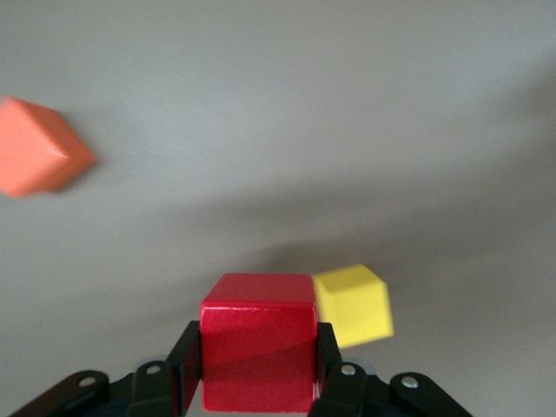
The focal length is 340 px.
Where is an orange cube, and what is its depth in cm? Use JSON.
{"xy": [39, 159], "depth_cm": 22.7}
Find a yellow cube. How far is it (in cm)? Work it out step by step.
Position in the image: (353, 307)
Opposite edges: (345, 268), (362, 343)
Size in pixels = sqrt((362 - 345)**2 + (343 - 268)**2) = 77 px
Actual size ~ 6.6 cm
Distance = focal length * actual size / size in pixels = 340 * 6.6 / 77 = 29.1 cm
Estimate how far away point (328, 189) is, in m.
0.30
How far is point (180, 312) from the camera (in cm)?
30.6
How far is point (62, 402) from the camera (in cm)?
9.5
